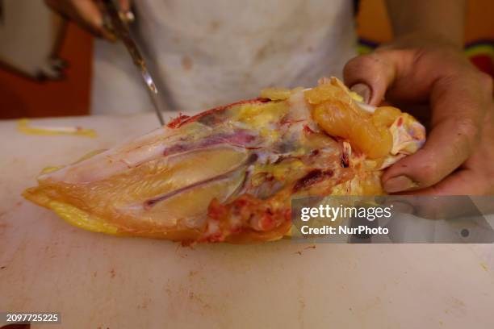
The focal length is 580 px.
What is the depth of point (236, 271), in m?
0.285
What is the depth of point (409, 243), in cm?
30.3
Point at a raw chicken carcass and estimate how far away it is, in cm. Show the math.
Location: (233, 168)
Endpoints: (27, 197), (424, 129)
Apparent span = sqrt((424 - 27)**2 + (197 - 129)**2) = 403 px
Actual span ~ 20.0 cm
Depth = focal length * actual span / apparent span = 580 * 20.0 / 403 = 28.8 cm
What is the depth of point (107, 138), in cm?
37.4
